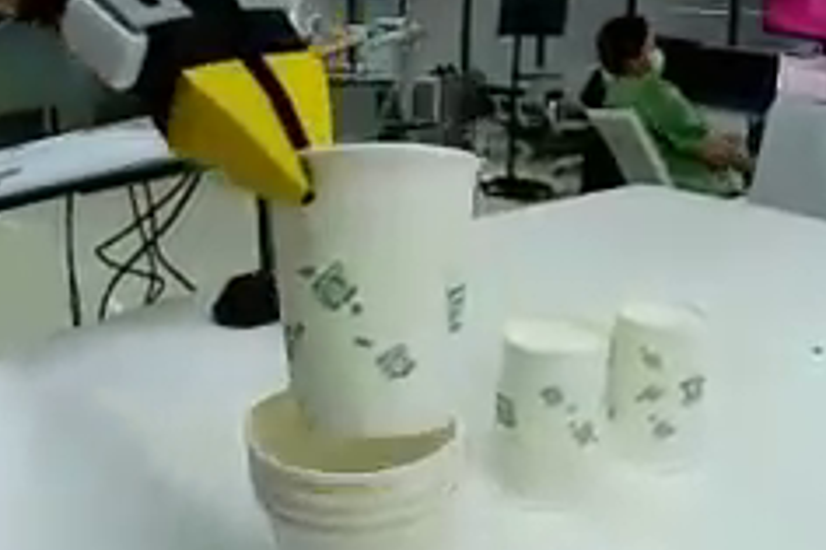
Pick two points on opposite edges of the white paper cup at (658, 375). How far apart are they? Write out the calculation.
Physical size ≈ 9.0 cm
Edges: (658, 306), (658, 464)
Size in pixels = 464 - 306 = 158 px
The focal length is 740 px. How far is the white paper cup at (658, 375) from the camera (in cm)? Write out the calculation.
Distance = focal length × physical size / size in pixels = 740 × 9.0 / 158 = 42.2 cm
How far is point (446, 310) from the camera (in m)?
0.219
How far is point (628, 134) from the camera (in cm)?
210.5
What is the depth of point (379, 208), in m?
0.199
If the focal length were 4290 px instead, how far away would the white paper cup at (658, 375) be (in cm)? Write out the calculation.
Distance = focal length × physical size / size in pixels = 4290 × 9.0 / 158 = 244.4 cm
